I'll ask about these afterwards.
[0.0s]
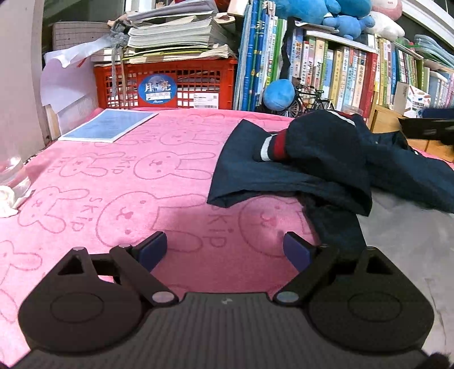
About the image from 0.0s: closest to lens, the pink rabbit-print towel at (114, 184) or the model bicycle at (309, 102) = pink rabbit-print towel
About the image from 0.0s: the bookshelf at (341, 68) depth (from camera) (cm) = 42.8
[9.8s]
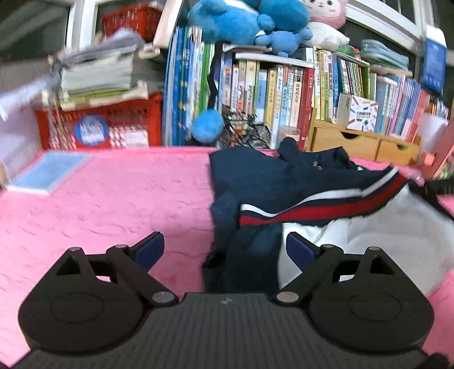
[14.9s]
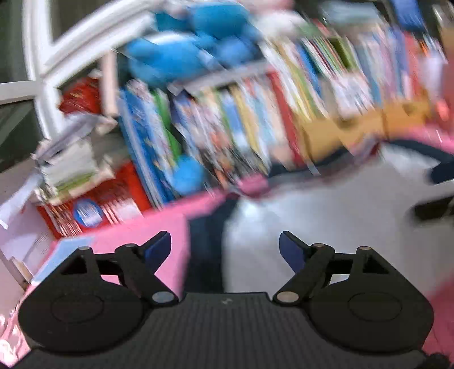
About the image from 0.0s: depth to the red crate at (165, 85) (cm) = 44.9
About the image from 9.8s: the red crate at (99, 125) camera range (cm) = 42.2
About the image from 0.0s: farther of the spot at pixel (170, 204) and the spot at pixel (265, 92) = spot at pixel (265, 92)
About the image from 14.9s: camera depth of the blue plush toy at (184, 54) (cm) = 38.1
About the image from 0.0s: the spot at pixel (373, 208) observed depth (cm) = 19.7
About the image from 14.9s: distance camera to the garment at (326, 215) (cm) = 25.5
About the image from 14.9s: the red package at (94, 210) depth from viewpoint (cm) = 44.9
